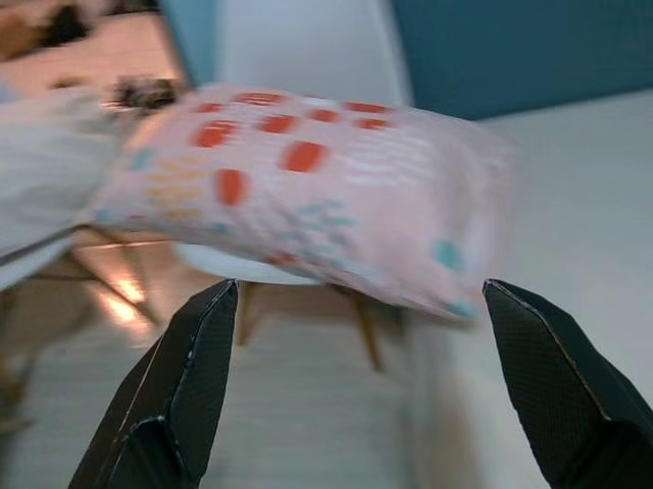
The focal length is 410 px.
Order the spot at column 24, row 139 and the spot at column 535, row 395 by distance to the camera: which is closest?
spot at column 535, row 395
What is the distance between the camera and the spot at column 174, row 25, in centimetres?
82.6
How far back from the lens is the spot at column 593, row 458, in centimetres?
7.0
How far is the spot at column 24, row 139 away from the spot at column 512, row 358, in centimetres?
96.9
